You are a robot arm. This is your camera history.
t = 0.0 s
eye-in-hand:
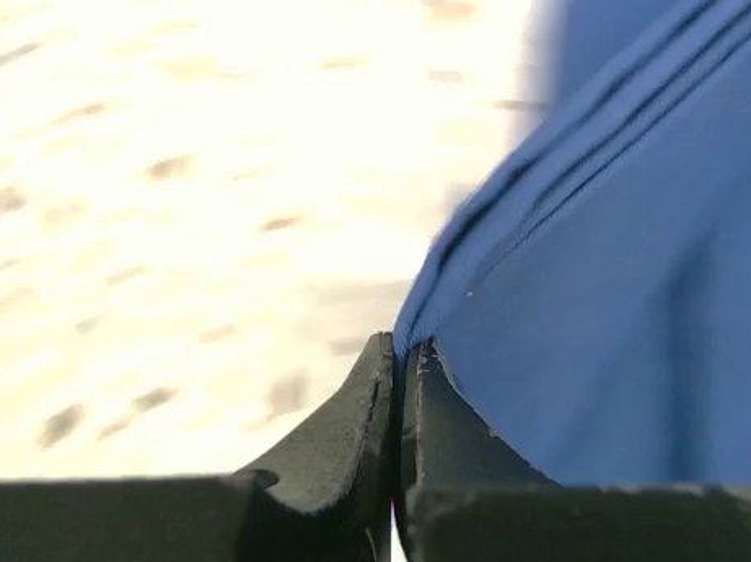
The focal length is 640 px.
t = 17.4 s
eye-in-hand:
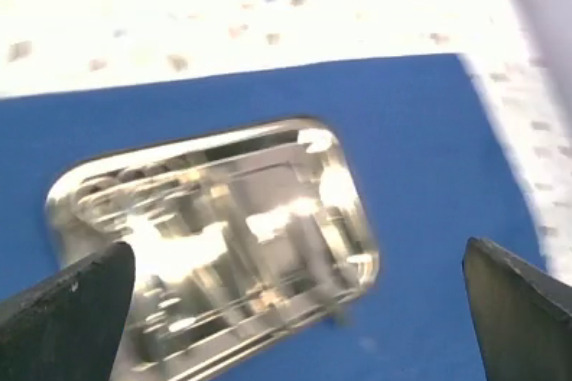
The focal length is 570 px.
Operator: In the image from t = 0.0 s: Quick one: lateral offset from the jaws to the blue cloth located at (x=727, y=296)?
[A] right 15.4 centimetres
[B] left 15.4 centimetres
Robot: [A]
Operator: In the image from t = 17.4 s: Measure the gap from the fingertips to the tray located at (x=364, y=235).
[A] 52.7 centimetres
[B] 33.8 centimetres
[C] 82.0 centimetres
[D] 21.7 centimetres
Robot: [B]
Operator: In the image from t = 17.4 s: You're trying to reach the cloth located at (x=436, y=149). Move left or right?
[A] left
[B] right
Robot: [B]
